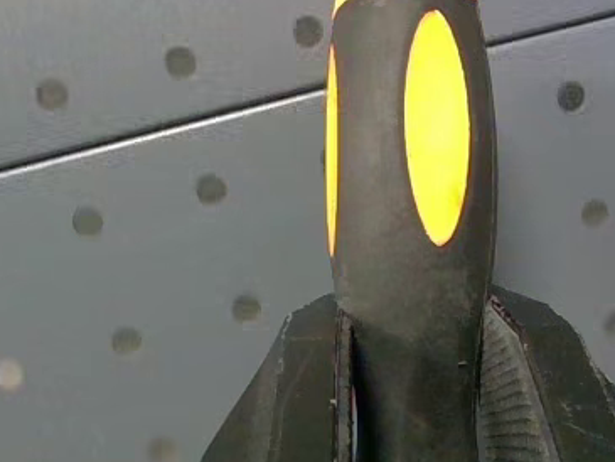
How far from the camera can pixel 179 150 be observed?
5.37 inches

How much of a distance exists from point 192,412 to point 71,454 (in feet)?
0.090

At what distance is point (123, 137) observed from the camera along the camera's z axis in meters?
0.136

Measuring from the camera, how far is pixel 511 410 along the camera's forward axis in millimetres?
74

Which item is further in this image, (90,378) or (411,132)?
(90,378)

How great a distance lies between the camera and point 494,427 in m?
0.081

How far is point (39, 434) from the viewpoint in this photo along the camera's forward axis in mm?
142

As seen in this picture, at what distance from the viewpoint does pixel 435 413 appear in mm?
83

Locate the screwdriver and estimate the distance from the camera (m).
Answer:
[411,231], 0.082 m

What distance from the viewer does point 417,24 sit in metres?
0.085

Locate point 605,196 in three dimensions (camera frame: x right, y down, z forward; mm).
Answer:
(65, -8, 141)

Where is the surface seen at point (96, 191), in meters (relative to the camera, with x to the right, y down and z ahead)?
(-0.043, -0.008, 0.136)

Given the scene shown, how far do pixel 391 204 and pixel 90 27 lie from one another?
0.081 metres

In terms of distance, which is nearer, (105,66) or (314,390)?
(314,390)

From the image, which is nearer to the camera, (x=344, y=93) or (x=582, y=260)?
(x=344, y=93)

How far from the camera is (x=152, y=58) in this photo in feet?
0.439

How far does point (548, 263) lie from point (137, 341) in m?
0.090

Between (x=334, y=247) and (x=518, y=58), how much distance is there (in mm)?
71
